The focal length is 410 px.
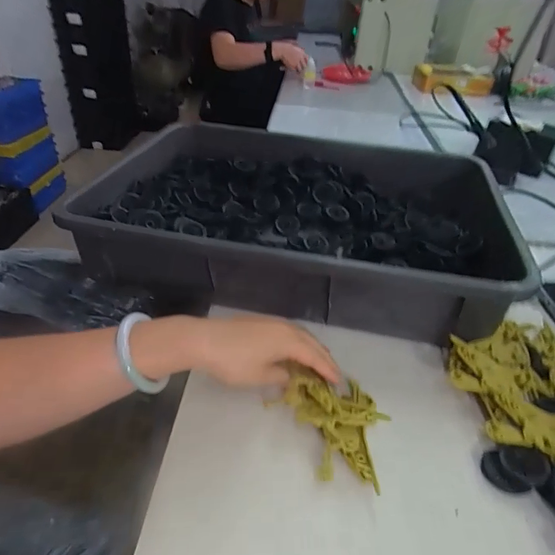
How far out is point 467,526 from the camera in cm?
31.4

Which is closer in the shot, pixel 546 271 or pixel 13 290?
pixel 546 271

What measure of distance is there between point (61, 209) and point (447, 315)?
41.1 centimetres

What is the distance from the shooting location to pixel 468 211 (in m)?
0.635

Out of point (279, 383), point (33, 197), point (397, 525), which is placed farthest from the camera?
point (33, 197)

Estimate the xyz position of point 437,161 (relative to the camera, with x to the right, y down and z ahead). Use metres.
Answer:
(0.242, -0.176, 0.622)

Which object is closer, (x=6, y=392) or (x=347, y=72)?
(x=6, y=392)

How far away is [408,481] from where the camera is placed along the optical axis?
0.339 metres

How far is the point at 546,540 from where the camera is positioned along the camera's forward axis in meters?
0.301

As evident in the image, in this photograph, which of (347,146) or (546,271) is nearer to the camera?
(546,271)

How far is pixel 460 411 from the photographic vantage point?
1.240 feet

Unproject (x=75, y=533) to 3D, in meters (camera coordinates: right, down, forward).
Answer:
(-0.182, 0.232, 0.381)

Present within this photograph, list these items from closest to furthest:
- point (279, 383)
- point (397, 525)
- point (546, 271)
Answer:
1. point (397, 525)
2. point (279, 383)
3. point (546, 271)

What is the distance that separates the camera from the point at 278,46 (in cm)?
138.0

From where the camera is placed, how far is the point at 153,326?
355 millimetres

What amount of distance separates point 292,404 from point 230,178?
1.344 feet

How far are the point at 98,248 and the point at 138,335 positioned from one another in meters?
0.148

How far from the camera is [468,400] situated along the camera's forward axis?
38.4 centimetres

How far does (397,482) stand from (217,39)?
1543mm

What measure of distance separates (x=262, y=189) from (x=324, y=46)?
1803 millimetres

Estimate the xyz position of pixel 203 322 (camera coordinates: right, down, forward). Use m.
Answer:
(-0.064, 0.039, 0.363)

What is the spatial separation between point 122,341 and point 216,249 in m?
0.122

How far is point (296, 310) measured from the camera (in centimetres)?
44.9
